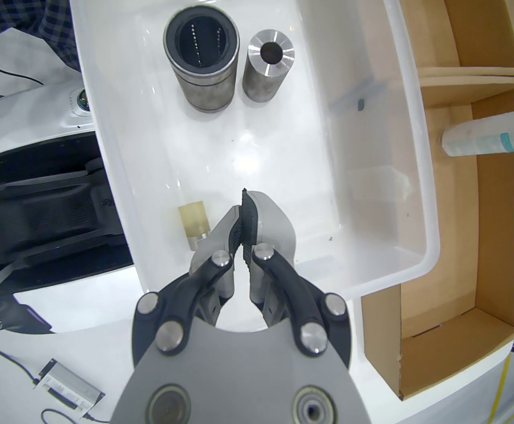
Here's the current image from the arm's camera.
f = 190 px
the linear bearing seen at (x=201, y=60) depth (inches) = 6.3
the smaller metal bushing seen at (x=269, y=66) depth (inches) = 5.9
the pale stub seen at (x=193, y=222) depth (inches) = 7.9
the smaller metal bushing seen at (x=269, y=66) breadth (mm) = 36
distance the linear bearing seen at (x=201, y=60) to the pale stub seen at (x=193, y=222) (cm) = 14.8
